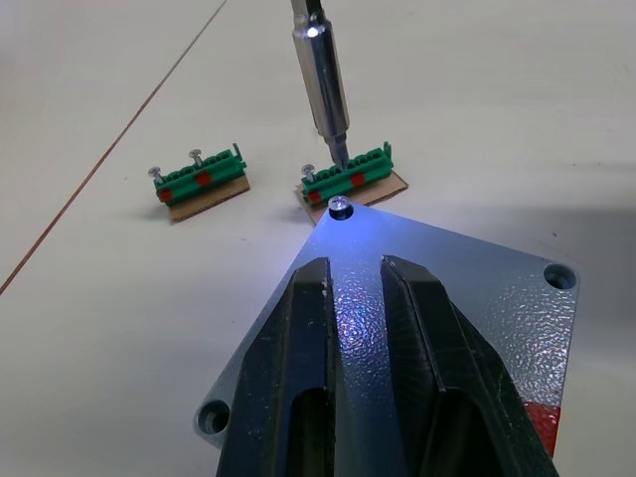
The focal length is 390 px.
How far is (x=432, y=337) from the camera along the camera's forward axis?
0.222 ft

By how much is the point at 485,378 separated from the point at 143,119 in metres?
0.279

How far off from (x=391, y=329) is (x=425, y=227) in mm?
43

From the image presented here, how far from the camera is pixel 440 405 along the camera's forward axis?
0.198 feet

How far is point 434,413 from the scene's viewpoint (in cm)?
6.1

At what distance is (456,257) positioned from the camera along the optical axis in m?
0.109

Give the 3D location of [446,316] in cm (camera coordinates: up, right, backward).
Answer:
(-1.4, 2.4, -7.3)

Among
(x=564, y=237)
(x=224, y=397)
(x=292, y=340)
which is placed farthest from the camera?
(x=564, y=237)

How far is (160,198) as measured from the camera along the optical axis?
20.3cm

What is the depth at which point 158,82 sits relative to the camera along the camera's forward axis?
304mm

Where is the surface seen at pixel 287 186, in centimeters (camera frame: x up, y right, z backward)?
(2.9, -1.8, -21.8)

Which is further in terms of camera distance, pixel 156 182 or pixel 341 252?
pixel 156 182

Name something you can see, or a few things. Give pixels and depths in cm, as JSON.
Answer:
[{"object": "lid", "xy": [466, 289], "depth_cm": 10.3}, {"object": "screw", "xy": [341, 207], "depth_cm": 12.3}]

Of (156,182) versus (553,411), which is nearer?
(553,411)

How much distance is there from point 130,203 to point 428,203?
0.546ft

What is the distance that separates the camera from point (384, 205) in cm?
19.9

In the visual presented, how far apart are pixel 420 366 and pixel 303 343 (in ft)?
0.065

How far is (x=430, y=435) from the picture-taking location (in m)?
0.063
